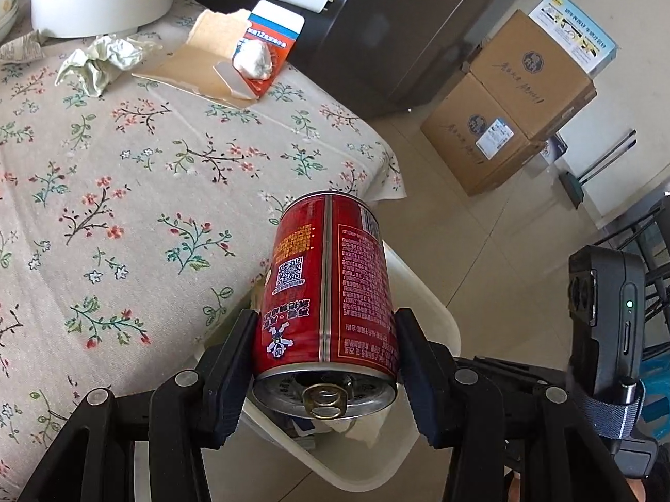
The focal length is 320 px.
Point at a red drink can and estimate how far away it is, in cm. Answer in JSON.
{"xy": [325, 354], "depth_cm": 7.8}
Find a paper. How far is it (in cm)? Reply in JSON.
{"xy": [496, 135], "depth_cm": 90.5}
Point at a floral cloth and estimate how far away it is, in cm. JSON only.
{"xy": [93, 233], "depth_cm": 17.1}
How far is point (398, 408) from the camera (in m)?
0.313
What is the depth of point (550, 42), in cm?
65.3
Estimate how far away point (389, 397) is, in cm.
8.8
